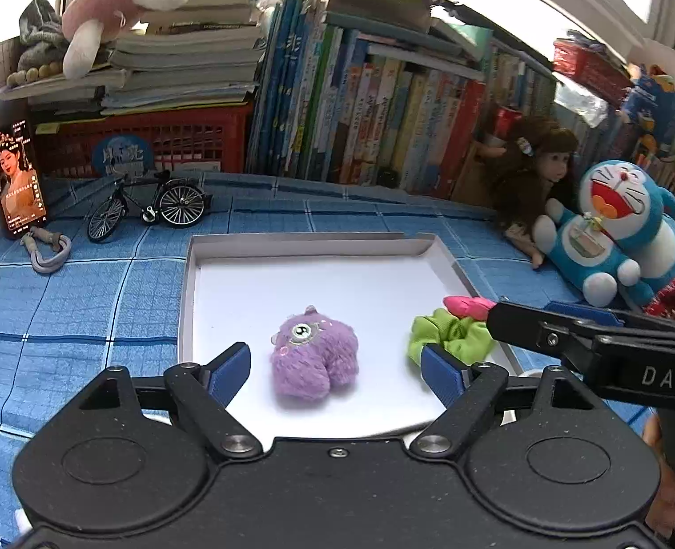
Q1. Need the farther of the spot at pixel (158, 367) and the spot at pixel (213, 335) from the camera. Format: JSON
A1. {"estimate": "spot at pixel (213, 335)"}

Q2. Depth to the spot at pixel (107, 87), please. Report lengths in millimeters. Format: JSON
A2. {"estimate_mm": 298}

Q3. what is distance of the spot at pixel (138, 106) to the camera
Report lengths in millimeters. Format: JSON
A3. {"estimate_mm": 322}

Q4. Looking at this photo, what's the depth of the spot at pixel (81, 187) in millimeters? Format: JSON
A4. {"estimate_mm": 369}

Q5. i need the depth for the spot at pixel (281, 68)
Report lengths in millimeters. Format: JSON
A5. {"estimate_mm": 373}

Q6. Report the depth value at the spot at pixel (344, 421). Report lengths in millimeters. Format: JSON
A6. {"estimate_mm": 250}

